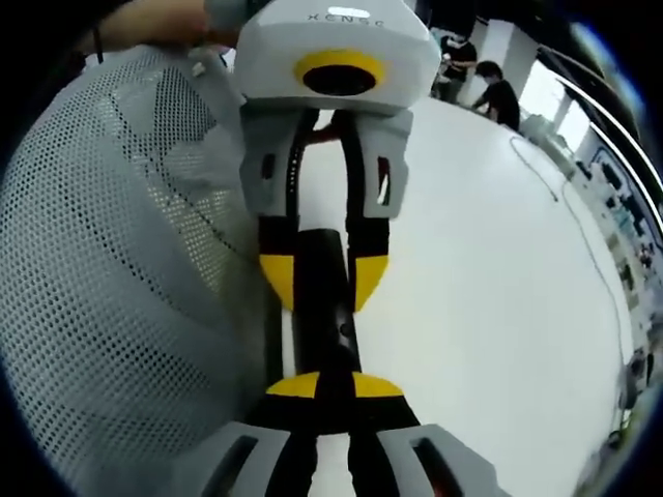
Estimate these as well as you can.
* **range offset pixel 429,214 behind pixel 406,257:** 3 centimetres
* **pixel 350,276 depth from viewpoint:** 14 centimetres
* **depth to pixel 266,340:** 15 centimetres
